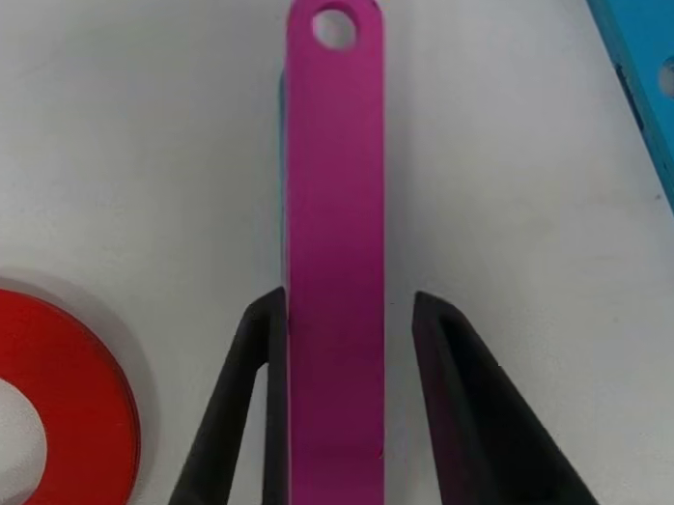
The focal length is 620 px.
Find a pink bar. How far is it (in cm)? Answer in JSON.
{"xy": [336, 99], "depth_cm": 12.0}
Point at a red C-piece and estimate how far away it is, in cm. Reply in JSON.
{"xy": [23, 344], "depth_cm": 13.2}
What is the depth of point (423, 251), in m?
0.146
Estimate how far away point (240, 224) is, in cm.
14.2
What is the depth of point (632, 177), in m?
0.150
